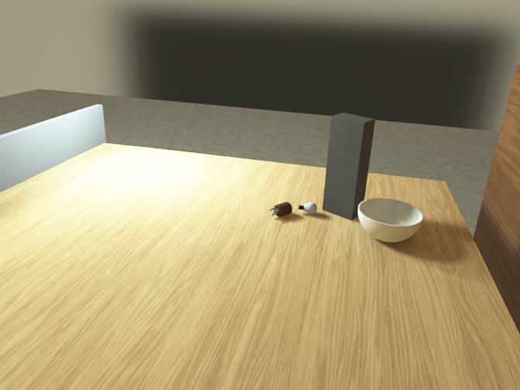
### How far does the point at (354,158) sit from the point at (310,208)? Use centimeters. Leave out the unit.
16.4

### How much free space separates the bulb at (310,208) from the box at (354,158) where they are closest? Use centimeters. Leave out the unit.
2.4

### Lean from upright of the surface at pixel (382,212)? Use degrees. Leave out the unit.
28

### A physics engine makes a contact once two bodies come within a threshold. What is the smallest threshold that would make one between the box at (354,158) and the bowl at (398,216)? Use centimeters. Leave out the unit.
2.4

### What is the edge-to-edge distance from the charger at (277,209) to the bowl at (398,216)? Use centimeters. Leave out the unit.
16.2

